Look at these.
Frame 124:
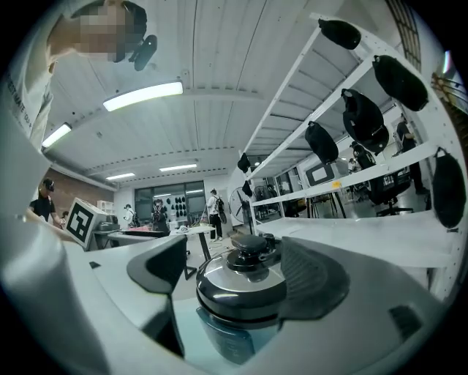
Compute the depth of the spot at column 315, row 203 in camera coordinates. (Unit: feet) 8.6
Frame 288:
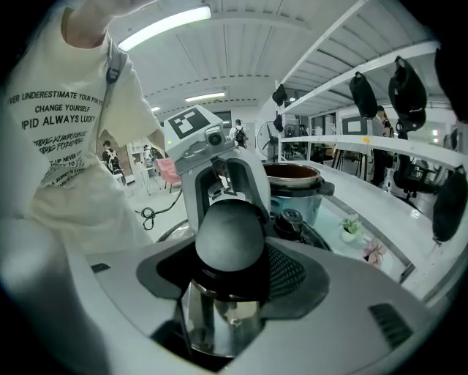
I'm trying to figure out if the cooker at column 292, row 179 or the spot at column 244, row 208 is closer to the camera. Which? spot at column 244, row 208
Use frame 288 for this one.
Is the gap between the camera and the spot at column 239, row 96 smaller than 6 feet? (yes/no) no
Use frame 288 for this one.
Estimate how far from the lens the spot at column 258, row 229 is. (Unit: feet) 0.3
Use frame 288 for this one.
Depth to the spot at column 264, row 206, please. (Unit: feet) 0.4
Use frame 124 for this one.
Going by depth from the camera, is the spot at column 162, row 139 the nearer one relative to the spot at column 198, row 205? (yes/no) yes
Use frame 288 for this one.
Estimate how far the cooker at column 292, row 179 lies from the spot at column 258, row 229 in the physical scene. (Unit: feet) 0.6
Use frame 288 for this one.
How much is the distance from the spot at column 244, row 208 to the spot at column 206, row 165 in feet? 0.3
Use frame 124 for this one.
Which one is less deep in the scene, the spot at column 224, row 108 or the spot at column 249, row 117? spot at column 224, row 108
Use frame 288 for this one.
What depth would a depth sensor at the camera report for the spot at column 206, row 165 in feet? 0.5
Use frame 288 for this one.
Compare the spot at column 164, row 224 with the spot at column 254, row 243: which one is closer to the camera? spot at column 254, row 243
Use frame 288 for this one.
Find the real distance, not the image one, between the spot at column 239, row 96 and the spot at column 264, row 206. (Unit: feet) 16.6
